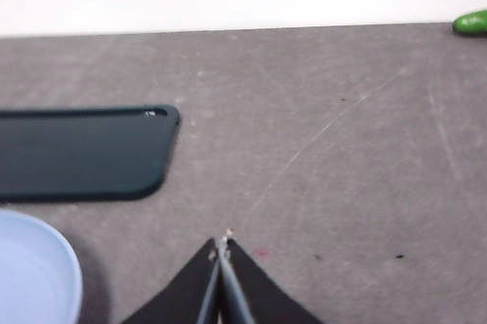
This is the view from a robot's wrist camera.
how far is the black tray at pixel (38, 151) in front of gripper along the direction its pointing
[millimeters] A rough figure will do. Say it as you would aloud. two hundred ninety-three millimetres
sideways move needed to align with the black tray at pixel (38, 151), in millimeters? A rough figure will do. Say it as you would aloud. one hundred seventy-four millimetres to the left
